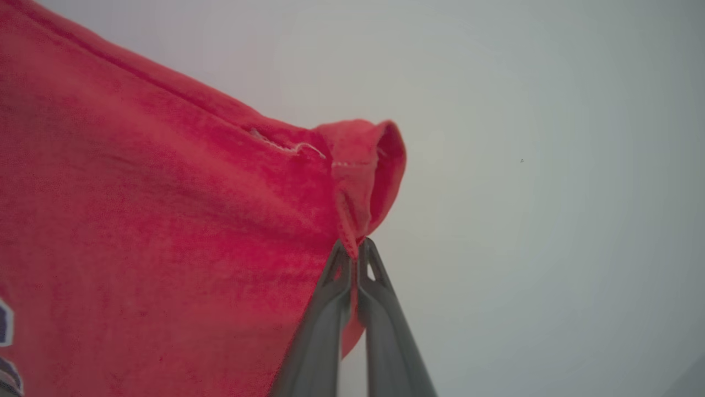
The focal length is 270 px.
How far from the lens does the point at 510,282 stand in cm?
19.9

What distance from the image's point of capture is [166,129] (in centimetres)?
15.3

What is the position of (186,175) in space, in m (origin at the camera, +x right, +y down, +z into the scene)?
(-0.092, -0.013, 0.151)

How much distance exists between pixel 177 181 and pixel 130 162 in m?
0.03

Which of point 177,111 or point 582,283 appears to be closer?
point 177,111

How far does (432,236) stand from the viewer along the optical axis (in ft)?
0.64

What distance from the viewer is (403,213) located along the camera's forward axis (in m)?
0.19

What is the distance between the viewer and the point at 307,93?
0.583 feet

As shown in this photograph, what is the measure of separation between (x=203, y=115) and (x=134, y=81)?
4.7cm

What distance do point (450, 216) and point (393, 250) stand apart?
4.7 centimetres

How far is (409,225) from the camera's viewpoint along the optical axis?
0.19 m

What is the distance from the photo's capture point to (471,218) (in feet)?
0.63

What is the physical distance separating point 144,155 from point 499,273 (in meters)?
0.24

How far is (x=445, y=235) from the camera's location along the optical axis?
194mm

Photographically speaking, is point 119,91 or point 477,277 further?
point 477,277

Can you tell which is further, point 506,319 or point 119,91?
point 506,319

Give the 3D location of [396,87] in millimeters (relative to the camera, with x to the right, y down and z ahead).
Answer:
(30, -73, 179)

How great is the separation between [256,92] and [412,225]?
13.9 cm

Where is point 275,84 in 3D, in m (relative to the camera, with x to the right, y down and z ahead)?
(-0.049, -0.074, 0.176)

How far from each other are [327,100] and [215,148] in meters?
0.08

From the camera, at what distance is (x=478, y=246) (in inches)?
7.70
